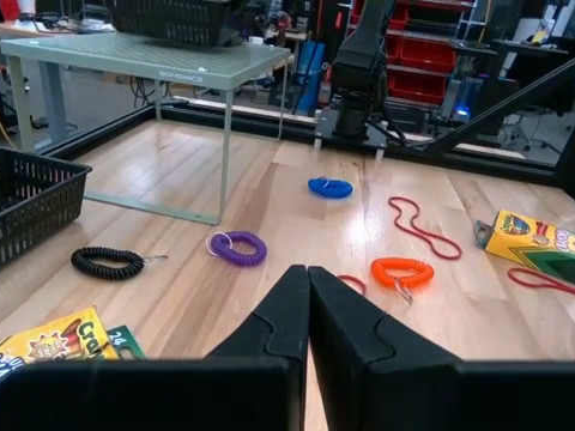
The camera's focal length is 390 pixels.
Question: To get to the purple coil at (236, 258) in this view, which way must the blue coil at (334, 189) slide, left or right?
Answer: Left

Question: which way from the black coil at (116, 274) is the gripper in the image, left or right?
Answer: Right

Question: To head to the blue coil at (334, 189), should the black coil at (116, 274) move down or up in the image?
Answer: Up

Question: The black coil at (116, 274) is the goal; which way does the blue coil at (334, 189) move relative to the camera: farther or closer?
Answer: Closer

